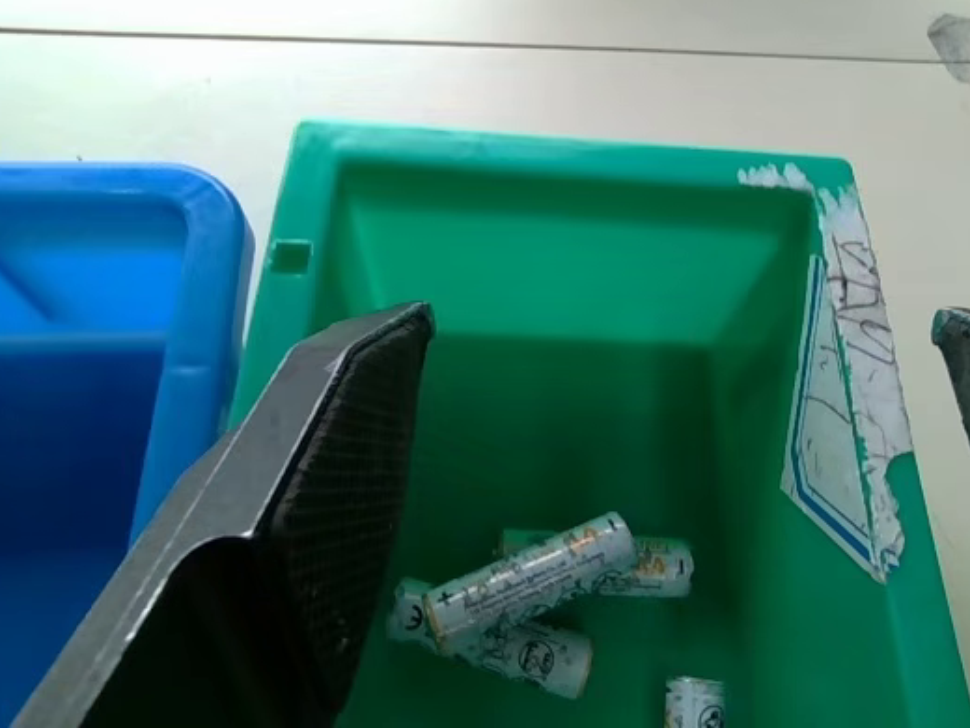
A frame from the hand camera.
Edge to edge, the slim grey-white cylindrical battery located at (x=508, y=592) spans 14 millimeters.
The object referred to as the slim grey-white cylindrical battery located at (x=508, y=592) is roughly 48 millimeters long.
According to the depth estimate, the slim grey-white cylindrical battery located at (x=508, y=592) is 164 millimeters from the camera.
